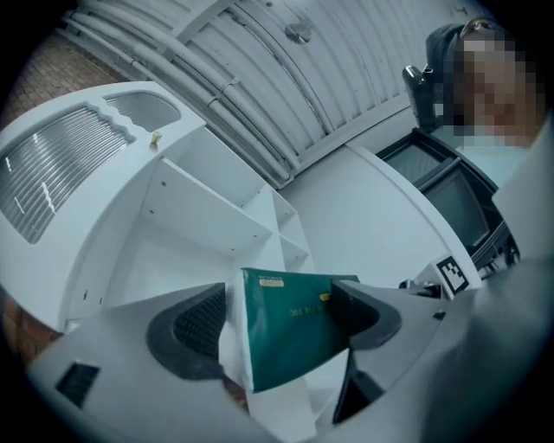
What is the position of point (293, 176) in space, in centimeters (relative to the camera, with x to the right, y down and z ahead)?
(17.1, -54.4, 147.4)

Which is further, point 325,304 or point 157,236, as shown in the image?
point 157,236

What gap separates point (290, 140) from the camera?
59.73 inches

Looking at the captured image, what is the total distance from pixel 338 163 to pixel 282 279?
1.60 m

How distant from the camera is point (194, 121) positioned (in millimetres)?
352

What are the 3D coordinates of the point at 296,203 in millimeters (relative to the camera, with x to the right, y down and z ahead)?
(203, -208, 1443)

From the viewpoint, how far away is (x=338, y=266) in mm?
869

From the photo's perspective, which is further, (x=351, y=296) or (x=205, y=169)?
(x=205, y=169)

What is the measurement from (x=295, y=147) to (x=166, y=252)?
177.6 centimetres

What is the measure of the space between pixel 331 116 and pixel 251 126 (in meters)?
1.07

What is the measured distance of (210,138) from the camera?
46.4 cm

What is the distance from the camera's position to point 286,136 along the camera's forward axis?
146.3 cm

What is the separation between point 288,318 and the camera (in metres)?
0.06

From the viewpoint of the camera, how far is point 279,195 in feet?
2.53

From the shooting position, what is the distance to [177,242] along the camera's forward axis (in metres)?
0.39

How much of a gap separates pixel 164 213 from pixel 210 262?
0.817 ft

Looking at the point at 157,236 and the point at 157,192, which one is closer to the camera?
the point at 157,192

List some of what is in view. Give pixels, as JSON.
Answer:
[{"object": "pack", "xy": [290, 333]}]
